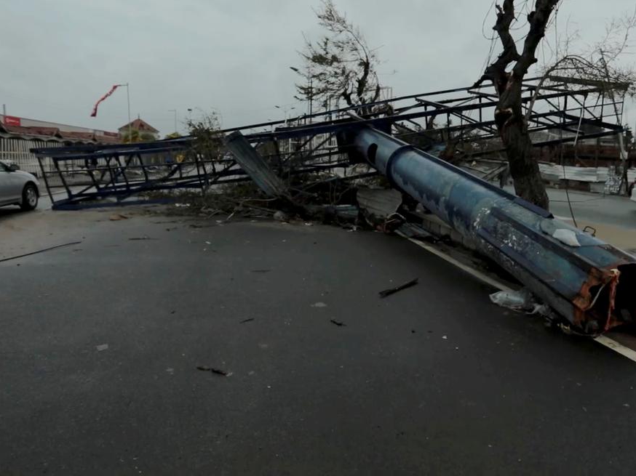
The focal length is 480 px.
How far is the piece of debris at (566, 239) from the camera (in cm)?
478.1
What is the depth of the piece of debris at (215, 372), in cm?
369.5
